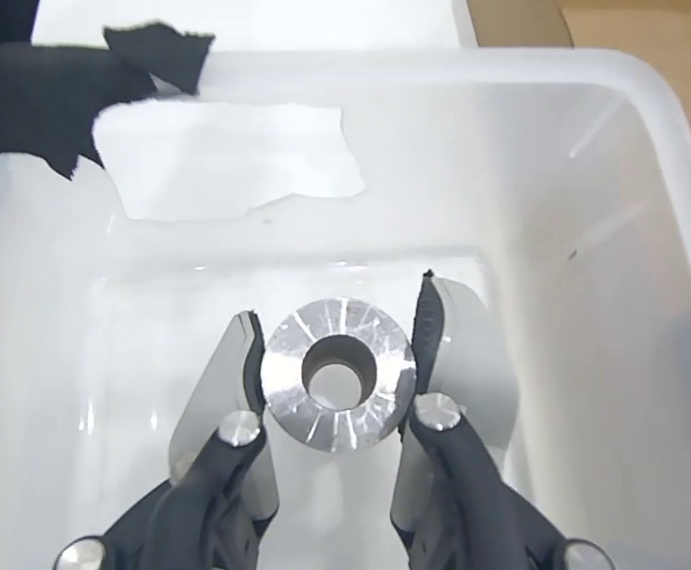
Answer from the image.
Input: Does the camera see pixel (511, 539) at a greater distance than pixel (562, 63)? True or false?
Output: false
Input: I want to know how far pixel (314, 281) is from the camera. (Unit: mm) Just the number.
Output: 191
Input: I want to know how far pixel (131, 267) is from the camera. (Unit: mm) Just the number.
Output: 186
Input: From the camera, how far is pixel (292, 534) (mm)? Just the number.
Output: 157
Input: Is pixel (195, 16) or is pixel (6, 273) the farther one from the camera?
Output: pixel (195, 16)
Input: How far would I have to move to get from pixel (314, 281) to pixel (562, 63) in a straight line (mm)? Just the number.
Output: 119
